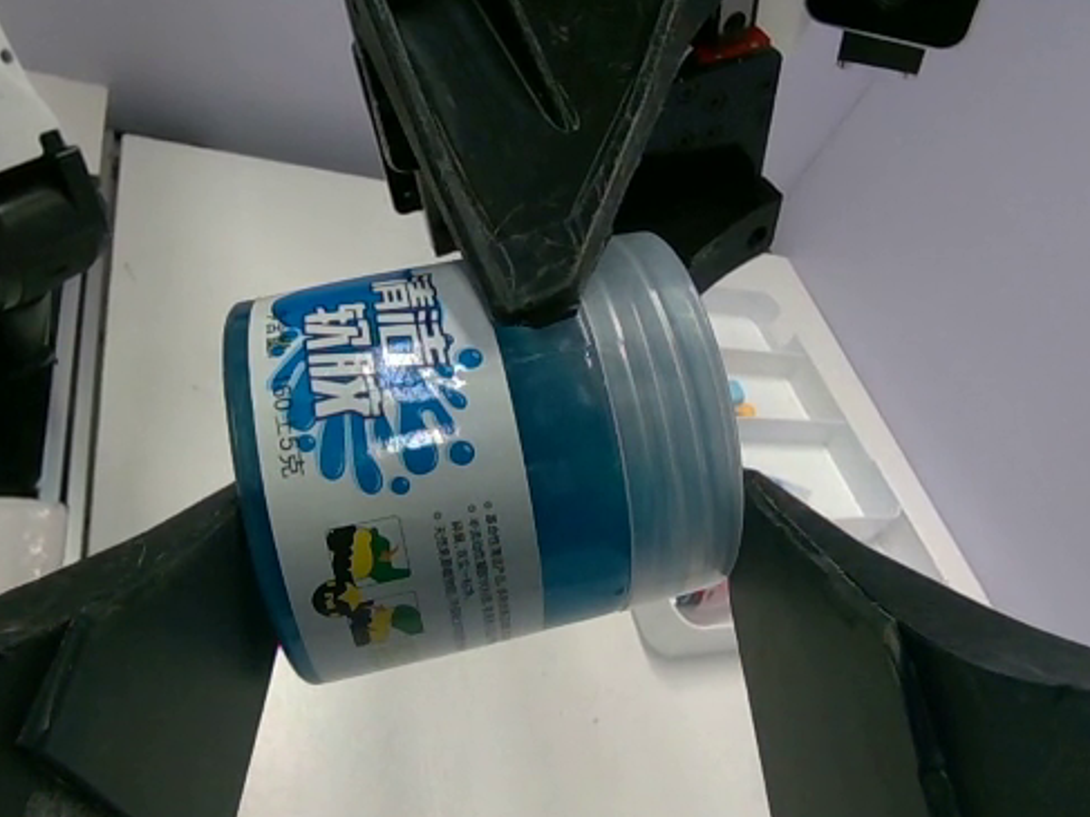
I'm wondering whether the blue-lidded tub at (462, 482) is less wide than 0.05 metres.
Answer: no
